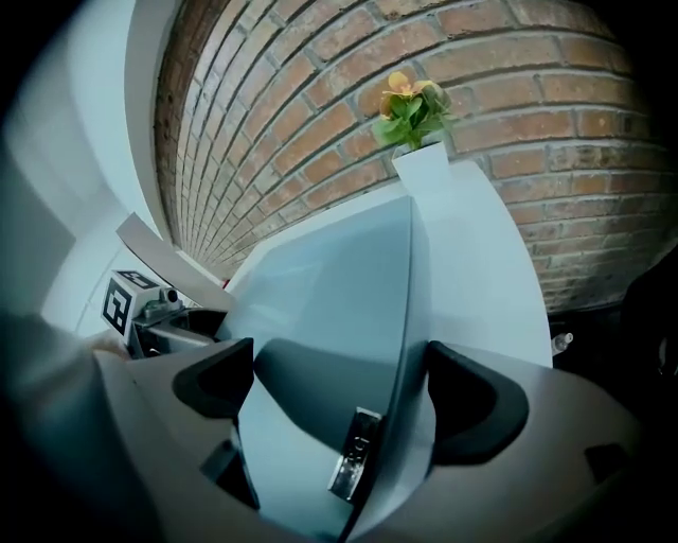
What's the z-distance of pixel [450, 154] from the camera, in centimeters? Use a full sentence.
Measured from the camera, pixel [450, 154] is 20.9 cm away.
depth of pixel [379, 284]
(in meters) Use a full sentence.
From where the picture was taken, pixel [379, 284] is about 0.079 m away.
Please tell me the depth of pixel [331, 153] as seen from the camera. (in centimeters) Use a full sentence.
The estimated depth of pixel [331, 153] from the camera is 28.7 cm.
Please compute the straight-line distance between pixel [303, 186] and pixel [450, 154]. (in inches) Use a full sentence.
Going straight from pixel [303, 186] to pixel [450, 154] covers 12.9 in.
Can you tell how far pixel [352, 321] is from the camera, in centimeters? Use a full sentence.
The range from the camera to pixel [352, 321] is 7.4 cm.
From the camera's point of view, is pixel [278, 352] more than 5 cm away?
yes
